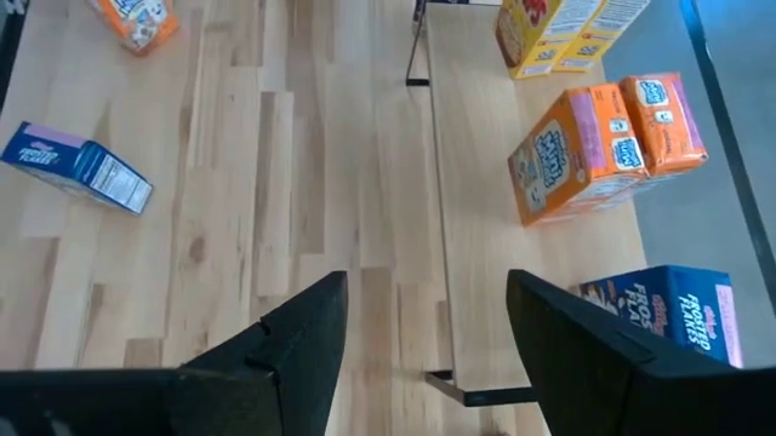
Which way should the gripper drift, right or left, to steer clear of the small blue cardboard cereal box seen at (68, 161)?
Right.

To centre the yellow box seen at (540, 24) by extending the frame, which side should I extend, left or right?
Right.

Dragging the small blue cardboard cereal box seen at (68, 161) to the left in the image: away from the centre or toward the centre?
Away from the centre.

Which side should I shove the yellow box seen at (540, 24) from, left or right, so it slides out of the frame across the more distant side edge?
Right.

